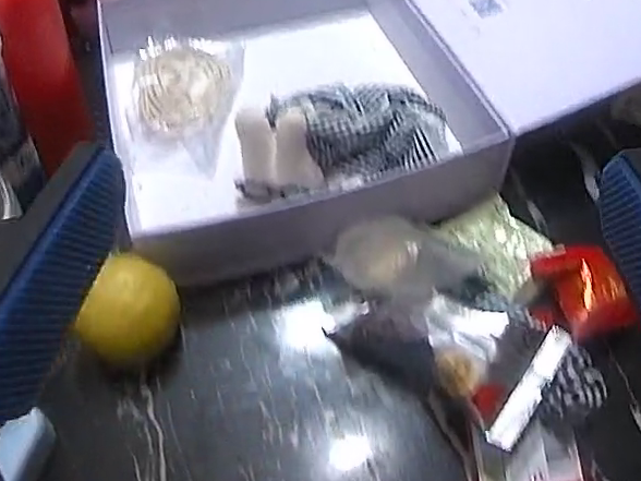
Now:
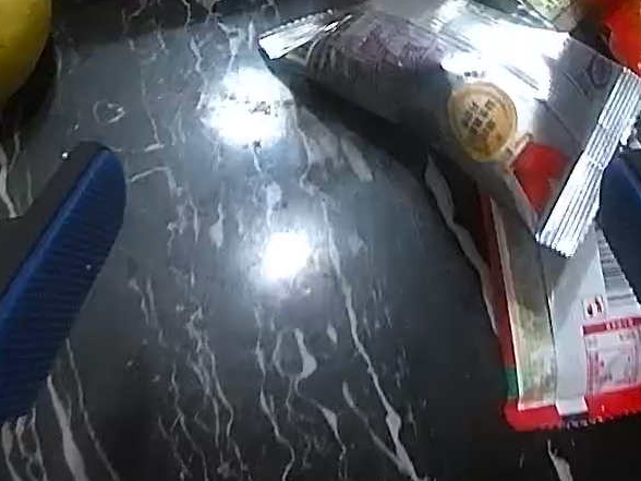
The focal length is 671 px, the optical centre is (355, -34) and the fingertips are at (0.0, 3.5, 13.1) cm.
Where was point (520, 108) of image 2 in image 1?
[476, 366]
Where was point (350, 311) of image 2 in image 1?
out of view
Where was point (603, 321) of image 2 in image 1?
out of view
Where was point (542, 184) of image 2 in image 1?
[490, 408]
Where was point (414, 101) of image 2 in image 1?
[415, 360]
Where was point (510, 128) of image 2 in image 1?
[470, 378]
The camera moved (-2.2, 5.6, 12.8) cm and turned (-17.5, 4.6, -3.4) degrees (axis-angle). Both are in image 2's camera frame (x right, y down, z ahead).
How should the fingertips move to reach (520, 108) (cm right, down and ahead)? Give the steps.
Match in image 1: (476, 366)
Lens distortion: too large to triangulate
Estimated depth ≈ 17.8 cm
Right of the camera ≈ 4.5 cm
Down from the camera ≈ 3.9 cm
From the fingertips = (right, down, depth) − fingertips = (4.5, 3.9, 17.8) − (0.0, 3.5, 13.1) = (4.5, 0.4, 4.7) cm
Between the fingers? no
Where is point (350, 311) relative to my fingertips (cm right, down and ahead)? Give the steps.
Match in image 1: out of view, so can't triangulate
Estimated depth ≈ 18.4 cm
Right of the camera ≈ -0.1 cm
Down from the camera ≈ 10.4 cm
From the fingertips = (right, down, depth) − fingertips = (-0.1, 10.4, 18.4) − (0.0, 3.5, 13.1) = (-0.1, 6.9, 5.3) cm
Between the fingers? no
